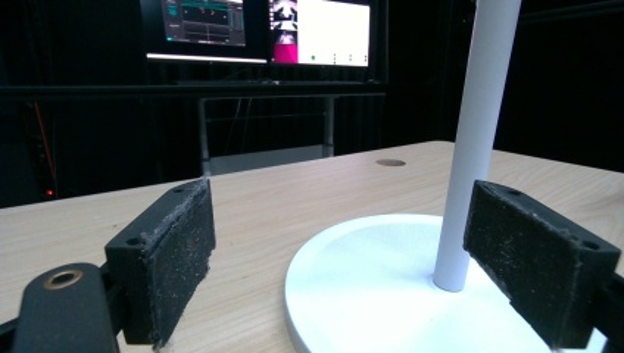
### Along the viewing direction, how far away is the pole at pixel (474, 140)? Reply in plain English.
I'd say 17.6 centimeters.

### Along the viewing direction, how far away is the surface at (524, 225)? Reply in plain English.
I'd say 7.7 centimeters.

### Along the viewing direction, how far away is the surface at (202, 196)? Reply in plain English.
I'd say 8.6 centimeters.

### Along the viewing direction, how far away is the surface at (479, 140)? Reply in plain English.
I'd say 17.5 centimeters.

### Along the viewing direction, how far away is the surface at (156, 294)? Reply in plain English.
I'd say 6.4 centimeters.

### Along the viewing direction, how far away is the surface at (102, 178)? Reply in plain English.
I'd say 117.7 centimeters.

